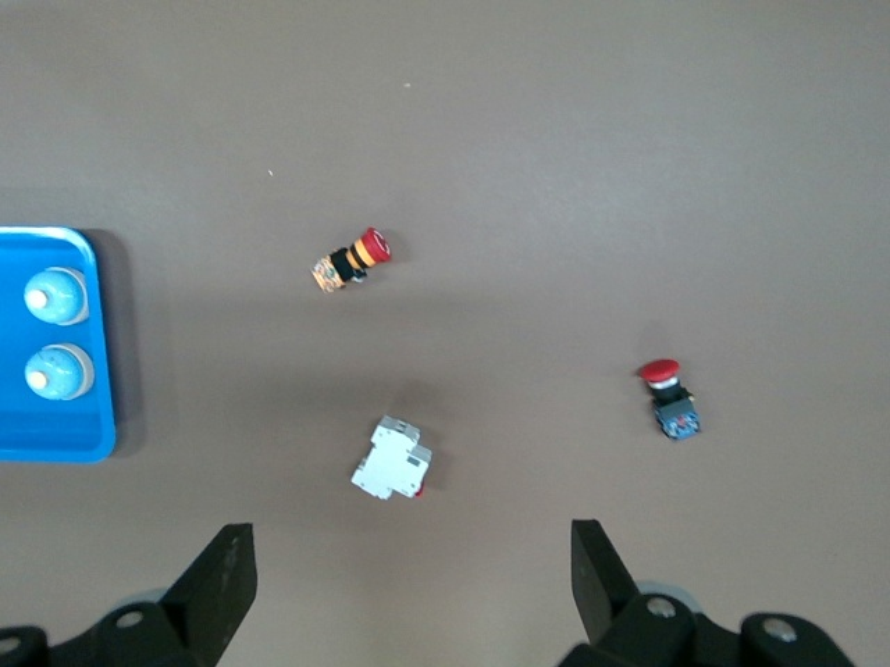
Q: If the gripper moves 28 cm in the direction it points, is it still short of the white circuit breaker @ (397, 462), or not?
A: yes
Q: I'm aiming for the white circuit breaker @ (397, 462): left or right from here?
A: left
